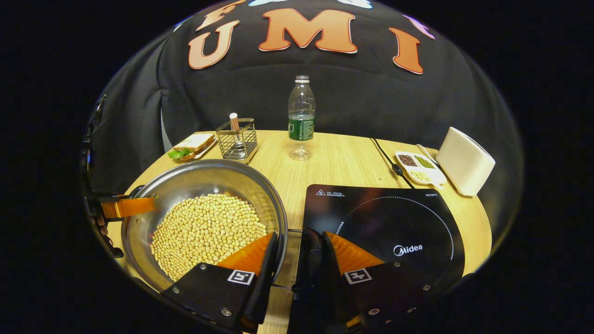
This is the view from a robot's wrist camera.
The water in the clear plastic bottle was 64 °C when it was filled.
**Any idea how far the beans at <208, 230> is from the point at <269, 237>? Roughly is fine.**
Going straight from the beans at <208, 230> to the point at <269, 237> covers 123 millimeters.

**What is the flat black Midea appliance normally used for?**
Heating or cooking food

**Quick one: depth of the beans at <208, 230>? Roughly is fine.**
The camera sees the beans at <208, 230> at a depth of 180 millimeters.

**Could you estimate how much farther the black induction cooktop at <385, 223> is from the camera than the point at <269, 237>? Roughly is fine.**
The camera's distance to the black induction cooktop at <385, 223> is greater than its distance to the point at <269, 237> by 38 millimeters.

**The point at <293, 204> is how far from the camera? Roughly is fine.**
The point at <293, 204> sits 261 millimeters from the camera.

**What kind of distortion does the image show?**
Strong fisheye distortion

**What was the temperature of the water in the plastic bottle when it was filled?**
64 °C

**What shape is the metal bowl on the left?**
The metal bowl is round.

